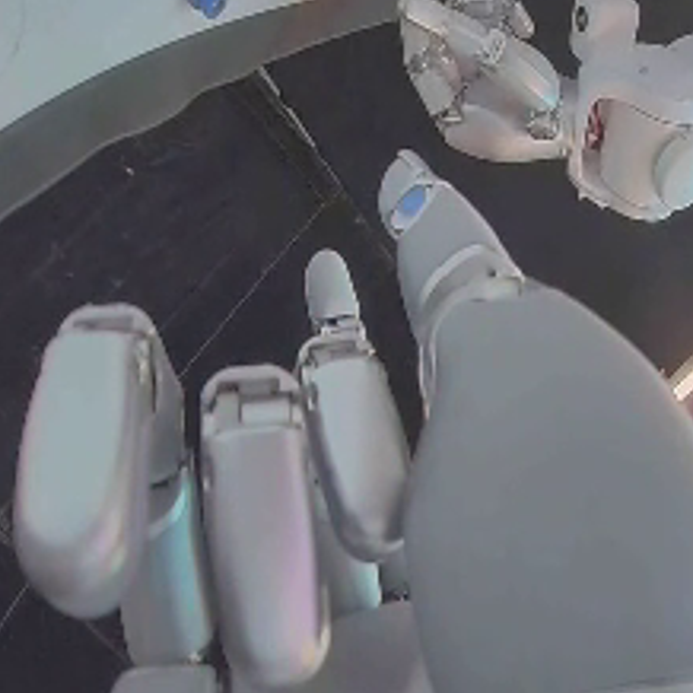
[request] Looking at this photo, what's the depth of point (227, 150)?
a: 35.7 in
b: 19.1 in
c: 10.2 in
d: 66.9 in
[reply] a
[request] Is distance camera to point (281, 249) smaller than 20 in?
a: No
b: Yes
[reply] a
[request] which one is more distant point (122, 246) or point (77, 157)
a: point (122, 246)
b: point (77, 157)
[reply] a
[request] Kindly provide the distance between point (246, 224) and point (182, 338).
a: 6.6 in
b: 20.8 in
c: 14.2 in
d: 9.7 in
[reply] d
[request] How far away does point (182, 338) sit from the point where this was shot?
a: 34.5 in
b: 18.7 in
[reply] a
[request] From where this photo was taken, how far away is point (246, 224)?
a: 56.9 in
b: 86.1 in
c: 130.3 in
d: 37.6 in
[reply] d
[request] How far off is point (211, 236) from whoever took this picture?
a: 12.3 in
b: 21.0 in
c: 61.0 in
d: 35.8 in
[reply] d
